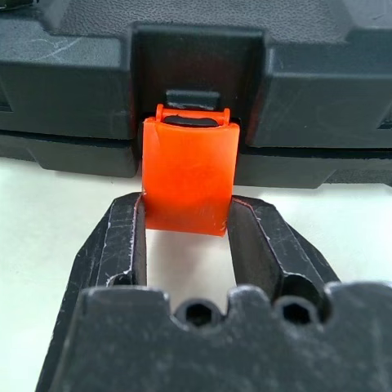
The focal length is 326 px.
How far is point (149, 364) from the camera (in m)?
0.04
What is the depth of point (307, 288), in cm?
6.2
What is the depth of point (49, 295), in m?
0.12
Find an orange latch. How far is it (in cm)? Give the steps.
Position in the image: (186, 174)
Edges: (181, 231), (193, 109)
Apparent size = sqrt((193 - 181)^2 + (231 - 109)^2) = 123 px
Physical size: about 3.7 cm
Distance from the camera = focal length * physical size / apparent size = 326 * 3.7 / 123 = 9.8 cm
